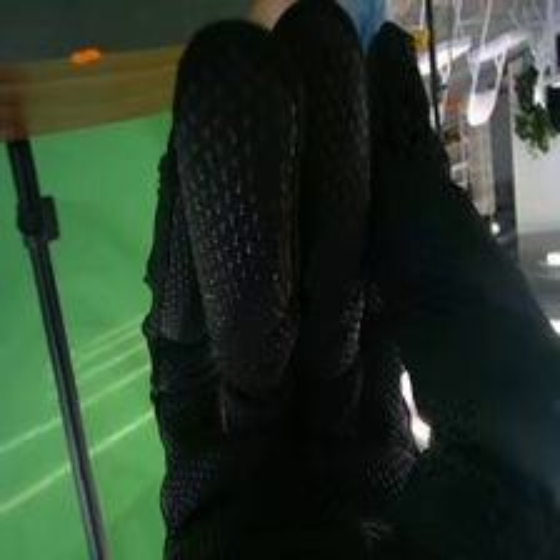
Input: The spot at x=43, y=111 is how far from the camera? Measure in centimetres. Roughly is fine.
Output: ~30 cm
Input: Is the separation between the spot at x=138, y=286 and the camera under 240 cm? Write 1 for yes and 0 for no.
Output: 1
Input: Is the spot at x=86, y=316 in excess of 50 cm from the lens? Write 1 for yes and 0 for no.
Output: 1
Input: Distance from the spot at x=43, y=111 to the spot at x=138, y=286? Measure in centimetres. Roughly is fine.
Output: ~85 cm
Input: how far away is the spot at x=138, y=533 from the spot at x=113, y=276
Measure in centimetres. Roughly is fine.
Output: ~58 cm
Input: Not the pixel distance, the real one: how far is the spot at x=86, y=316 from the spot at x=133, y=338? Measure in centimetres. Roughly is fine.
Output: ~17 cm
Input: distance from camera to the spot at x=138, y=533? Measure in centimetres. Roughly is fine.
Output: ~111 cm
